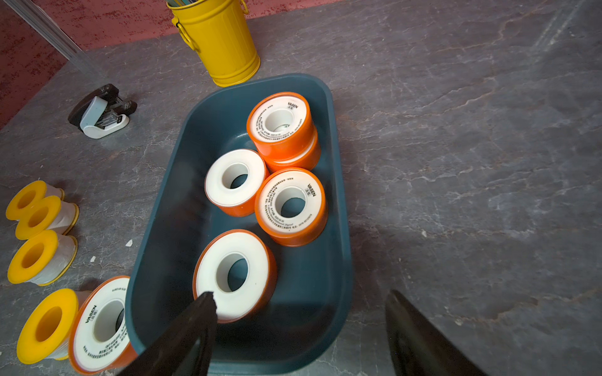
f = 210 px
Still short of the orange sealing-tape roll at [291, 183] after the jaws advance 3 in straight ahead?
yep

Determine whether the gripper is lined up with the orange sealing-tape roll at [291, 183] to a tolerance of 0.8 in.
yep

